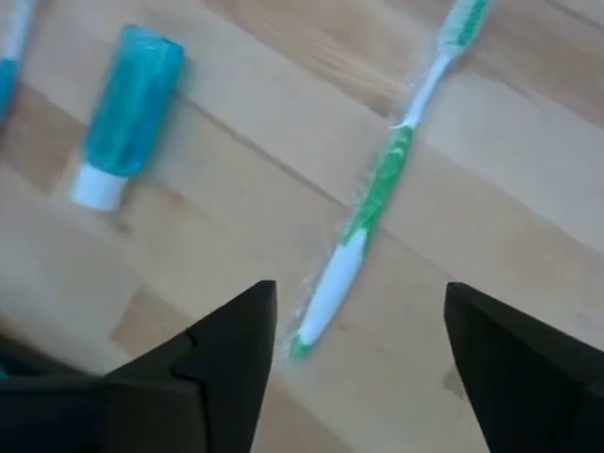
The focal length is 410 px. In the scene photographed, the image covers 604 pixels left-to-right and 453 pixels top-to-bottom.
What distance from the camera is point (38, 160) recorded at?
0.239m

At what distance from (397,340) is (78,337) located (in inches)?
6.95

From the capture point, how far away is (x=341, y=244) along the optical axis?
0.189m

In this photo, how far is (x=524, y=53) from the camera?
0.172 m

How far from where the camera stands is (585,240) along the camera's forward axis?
16.8cm

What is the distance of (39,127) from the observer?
0.781 ft

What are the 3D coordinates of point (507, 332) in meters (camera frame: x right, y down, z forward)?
(0.038, 0.020, 0.074)

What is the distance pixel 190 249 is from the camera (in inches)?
8.50

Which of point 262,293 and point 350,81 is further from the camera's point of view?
point 350,81

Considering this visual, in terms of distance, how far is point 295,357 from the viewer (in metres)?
0.203

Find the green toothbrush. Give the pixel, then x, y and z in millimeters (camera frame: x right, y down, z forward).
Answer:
[388,189], at (40, -17, 186)

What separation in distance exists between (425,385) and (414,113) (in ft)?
0.412

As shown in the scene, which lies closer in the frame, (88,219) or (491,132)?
(491,132)

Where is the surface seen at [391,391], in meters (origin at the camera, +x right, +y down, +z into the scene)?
(0.043, 0.078, 0.191)

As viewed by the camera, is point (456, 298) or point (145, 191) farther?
point (145, 191)

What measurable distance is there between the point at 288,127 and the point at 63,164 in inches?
5.20

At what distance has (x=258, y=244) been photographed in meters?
0.206

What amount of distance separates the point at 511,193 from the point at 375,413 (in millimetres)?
120
